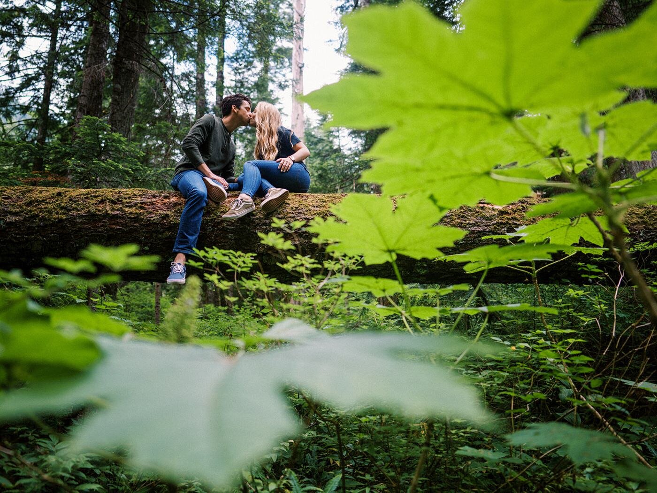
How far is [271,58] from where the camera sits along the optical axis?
779cm

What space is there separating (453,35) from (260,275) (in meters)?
1.91

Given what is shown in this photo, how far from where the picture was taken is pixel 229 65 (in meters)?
12.3

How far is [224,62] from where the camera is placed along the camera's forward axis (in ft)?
39.0

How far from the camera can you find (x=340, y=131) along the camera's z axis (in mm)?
12281

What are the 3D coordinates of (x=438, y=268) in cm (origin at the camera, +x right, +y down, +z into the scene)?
(100, 20, 295)

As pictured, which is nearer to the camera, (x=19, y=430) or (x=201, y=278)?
(x=19, y=430)

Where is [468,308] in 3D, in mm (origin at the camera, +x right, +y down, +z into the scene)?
(321, 141, 741)

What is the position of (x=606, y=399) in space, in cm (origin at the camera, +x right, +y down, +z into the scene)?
(88, 48, 102)

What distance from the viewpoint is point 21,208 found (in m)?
3.00

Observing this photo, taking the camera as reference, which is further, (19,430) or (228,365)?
(19,430)

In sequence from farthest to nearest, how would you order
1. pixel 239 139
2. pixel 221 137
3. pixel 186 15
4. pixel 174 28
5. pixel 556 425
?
1. pixel 239 139
2. pixel 174 28
3. pixel 186 15
4. pixel 221 137
5. pixel 556 425

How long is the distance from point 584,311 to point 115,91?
7.91m

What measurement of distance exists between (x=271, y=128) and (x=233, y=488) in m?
3.67

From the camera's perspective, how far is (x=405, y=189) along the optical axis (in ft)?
1.88

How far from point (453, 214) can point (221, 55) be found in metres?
7.28

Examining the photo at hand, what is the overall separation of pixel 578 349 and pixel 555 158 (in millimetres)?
3042

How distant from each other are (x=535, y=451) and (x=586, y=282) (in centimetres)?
241

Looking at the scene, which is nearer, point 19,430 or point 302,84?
point 19,430

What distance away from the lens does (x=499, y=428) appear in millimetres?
1749

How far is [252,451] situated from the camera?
0.80ft

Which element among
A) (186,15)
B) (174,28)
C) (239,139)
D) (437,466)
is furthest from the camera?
(239,139)

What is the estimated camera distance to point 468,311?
2.43ft
